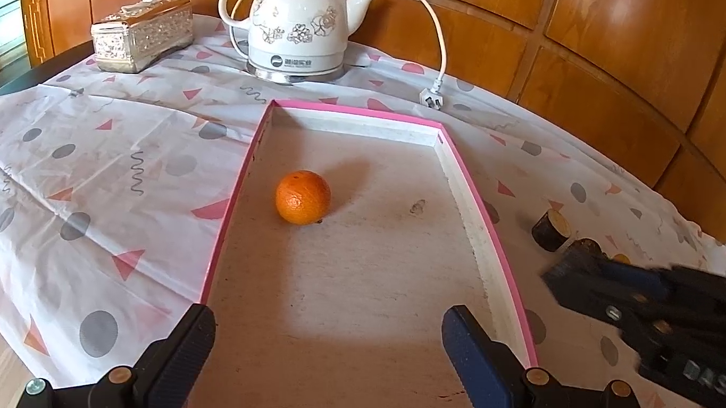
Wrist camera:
> Would the silver tissue box near (133, 36) fit inside a box that only just holds the orange near (302, 198)?
1: no
2: yes
1
> Would nudging the camera rightward bring the silver tissue box near (133, 36) closer to the middle of the view?
1: no
2: yes
1
> Suppose the orange near (302, 198) were placed in the white electric kettle's spot. Would it appear smaller in the camera image than it does now?
1: yes
2: no
1
> Is this statement true or false: the orange near (302, 198) is larger than the silver tissue box near (133, 36) in real life?
1: true
2: false
2
> Which direction should the white electric kettle be pushed, away from the camera or toward the camera, so it ends up the same distance from the lens as the orange near (302, 198)?
1: toward the camera
2: away from the camera
1
